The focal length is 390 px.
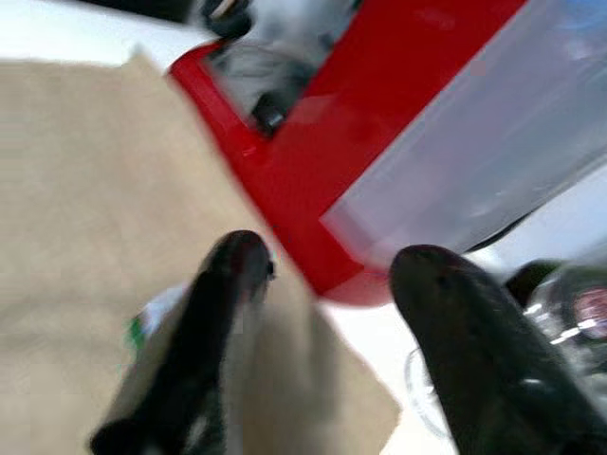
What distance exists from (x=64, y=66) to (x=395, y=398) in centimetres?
32.8

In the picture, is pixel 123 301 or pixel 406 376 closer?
pixel 123 301

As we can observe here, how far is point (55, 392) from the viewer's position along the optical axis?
0.154 metres

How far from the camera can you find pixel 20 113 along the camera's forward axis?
8.76 inches

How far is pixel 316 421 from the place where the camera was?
0.219m

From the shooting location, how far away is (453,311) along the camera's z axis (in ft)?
0.231

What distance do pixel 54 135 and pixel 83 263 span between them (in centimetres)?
8.9

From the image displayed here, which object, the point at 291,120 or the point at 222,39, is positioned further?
the point at 222,39

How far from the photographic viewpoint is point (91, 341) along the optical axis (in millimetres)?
172

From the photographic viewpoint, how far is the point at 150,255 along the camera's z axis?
0.218m

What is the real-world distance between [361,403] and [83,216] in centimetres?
20.3

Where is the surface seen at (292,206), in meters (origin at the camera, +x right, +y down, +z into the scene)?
(-0.004, -0.011, 0.248)

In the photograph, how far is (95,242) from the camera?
20.3cm

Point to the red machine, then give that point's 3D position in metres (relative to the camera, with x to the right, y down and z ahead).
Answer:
[380, 124], at (0.043, -0.052, 0.200)

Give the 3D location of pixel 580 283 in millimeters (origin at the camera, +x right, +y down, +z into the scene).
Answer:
(190, 40, 252)

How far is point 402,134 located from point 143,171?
6.54 inches

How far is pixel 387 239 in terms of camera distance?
0.743 feet

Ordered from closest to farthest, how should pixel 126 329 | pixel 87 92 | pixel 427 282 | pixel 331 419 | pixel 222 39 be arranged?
pixel 427 282 < pixel 126 329 < pixel 331 419 < pixel 87 92 < pixel 222 39
